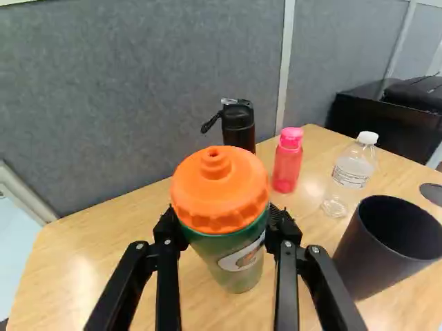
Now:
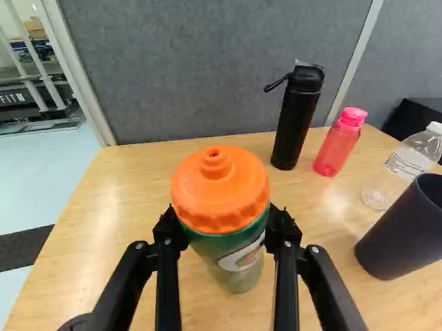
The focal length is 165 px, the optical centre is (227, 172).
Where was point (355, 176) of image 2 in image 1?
[312, 184]
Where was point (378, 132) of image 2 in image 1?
[322, 130]
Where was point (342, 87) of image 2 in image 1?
[280, 98]
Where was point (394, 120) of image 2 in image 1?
[333, 113]
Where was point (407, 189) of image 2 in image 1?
[352, 220]
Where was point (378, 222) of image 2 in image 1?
[339, 248]
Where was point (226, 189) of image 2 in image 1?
moved
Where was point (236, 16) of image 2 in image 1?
[155, 59]
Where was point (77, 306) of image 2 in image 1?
out of view
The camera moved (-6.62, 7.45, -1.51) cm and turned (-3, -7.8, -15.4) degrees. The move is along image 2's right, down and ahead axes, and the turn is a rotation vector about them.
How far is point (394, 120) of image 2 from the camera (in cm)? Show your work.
Match in image 1: (333, 113)
Lens distortion: too large to triangulate
Depth ≈ 78.2 cm
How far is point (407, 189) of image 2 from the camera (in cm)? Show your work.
Match in image 1: (352, 220)
Lens distortion: too large to triangulate
Depth ≈ 21.1 cm
